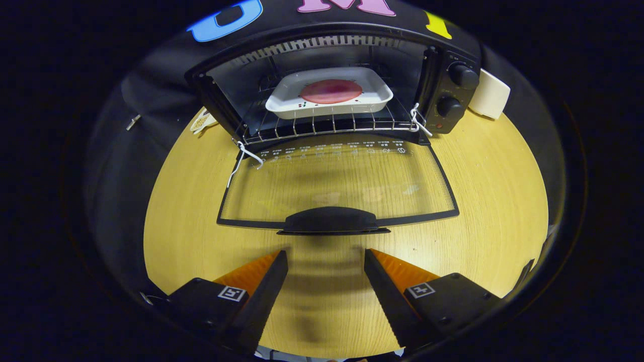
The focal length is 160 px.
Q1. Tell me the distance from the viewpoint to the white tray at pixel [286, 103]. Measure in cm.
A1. 18.5 cm

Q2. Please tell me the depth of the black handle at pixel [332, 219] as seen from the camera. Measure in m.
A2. 0.158 m

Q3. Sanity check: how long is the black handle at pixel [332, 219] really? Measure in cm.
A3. 9.3 cm

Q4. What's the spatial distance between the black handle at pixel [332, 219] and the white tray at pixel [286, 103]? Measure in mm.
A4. 175 mm

